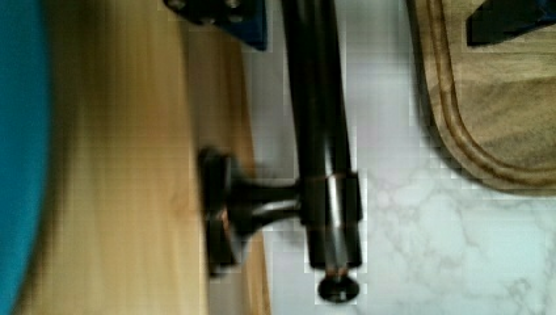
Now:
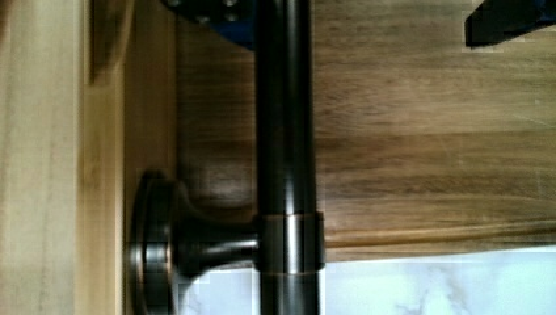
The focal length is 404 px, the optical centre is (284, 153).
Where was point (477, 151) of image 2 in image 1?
out of view
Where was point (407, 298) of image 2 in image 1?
out of view
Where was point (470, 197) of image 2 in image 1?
out of view
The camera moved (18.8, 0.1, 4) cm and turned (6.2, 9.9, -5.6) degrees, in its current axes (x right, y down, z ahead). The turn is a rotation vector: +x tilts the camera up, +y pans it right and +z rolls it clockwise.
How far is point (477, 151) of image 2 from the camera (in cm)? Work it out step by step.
In image 1: out of view, so can't triangulate
Estimated depth ≈ 22.5 cm
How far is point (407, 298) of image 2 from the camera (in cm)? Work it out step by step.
In image 1: out of view, so can't triangulate
Estimated depth ≈ 23.0 cm
